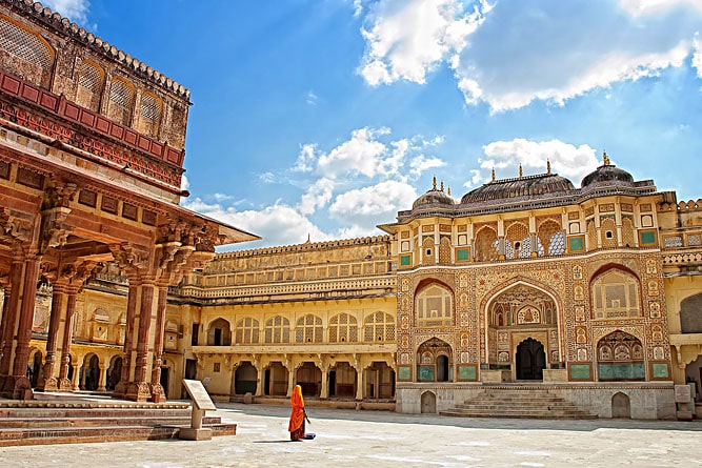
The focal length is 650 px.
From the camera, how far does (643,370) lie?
24.0 meters

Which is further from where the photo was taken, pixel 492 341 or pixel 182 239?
pixel 492 341

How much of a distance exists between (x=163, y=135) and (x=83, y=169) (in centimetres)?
265

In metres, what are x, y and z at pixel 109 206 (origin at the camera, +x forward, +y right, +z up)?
(12.70, -4.72, 0.54)

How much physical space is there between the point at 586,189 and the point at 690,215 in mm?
3954

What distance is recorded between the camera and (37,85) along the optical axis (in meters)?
11.9

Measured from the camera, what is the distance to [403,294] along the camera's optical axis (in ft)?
94.3

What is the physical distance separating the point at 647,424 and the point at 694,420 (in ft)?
11.2

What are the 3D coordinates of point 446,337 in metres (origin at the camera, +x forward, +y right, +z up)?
(27.34, 4.04, -4.35)

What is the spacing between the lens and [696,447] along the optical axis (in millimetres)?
12430

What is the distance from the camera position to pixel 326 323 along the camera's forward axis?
104ft

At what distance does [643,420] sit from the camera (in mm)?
23234

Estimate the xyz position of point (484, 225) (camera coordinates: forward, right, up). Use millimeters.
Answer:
(28281, 5836, 368)

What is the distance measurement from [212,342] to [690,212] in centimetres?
2405

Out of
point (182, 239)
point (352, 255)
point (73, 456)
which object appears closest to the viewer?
point (73, 456)

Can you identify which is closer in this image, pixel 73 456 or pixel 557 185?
pixel 73 456

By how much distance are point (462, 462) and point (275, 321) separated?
24.6m

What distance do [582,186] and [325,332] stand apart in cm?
1357

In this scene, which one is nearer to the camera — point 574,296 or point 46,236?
point 46,236

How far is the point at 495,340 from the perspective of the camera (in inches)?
1123

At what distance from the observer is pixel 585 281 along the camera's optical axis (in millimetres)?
25562

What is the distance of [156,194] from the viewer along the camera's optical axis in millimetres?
14023

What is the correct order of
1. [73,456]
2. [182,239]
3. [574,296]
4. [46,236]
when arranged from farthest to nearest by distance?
[574,296], [182,239], [46,236], [73,456]
